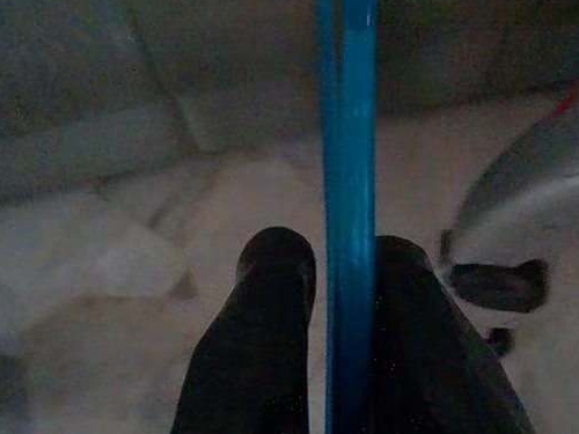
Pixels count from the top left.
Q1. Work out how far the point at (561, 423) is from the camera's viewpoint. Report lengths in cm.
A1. Close to 62.2 centimeters.

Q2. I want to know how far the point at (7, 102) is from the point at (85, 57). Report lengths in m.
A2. Roughly 0.118 meters.

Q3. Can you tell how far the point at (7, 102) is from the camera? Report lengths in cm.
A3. That's 58.7 centimeters.

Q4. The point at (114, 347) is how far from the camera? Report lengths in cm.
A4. I'd estimate 76.9 centimeters.

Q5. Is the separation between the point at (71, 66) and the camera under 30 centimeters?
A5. no

